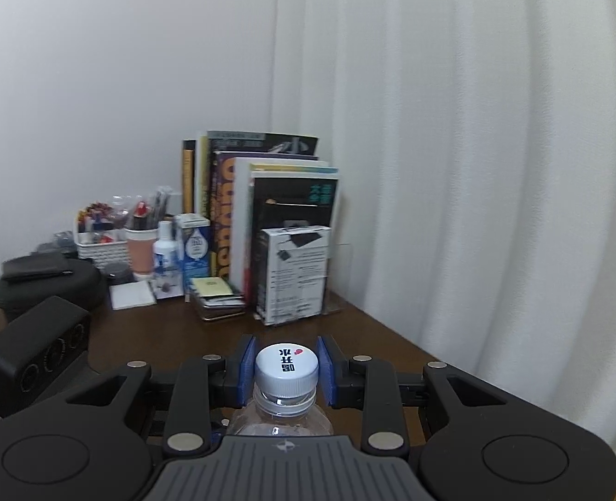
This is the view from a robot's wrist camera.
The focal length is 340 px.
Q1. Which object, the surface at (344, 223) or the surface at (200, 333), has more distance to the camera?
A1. the surface at (344, 223)

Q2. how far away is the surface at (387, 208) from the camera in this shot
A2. 0.544 metres

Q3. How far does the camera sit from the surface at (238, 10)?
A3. 0.731 metres

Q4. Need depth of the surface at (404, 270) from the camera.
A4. 0.545 metres

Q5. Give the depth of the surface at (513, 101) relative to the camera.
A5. 0.354 metres

